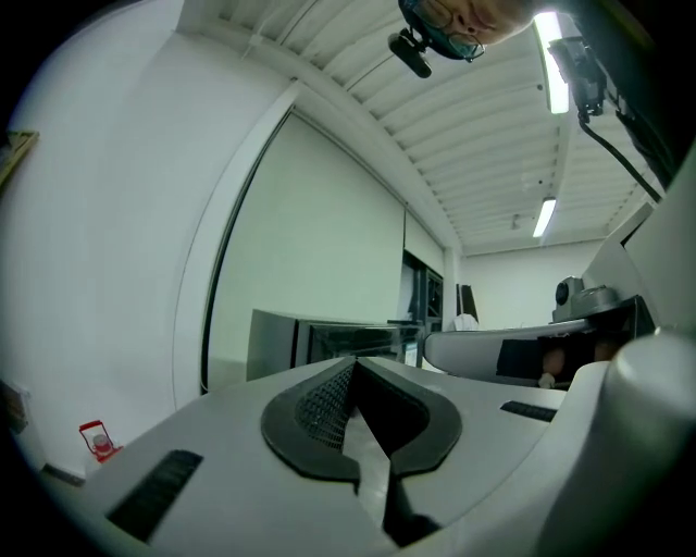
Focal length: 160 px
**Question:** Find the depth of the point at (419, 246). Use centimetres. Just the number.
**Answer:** 234.2

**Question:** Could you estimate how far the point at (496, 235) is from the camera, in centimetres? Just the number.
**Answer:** 278.0

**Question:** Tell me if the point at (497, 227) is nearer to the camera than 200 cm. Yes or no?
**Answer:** no

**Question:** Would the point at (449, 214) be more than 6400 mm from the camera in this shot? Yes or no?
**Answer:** no

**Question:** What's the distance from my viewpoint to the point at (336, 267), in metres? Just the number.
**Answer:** 1.233

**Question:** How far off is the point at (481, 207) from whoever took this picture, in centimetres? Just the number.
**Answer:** 219.9

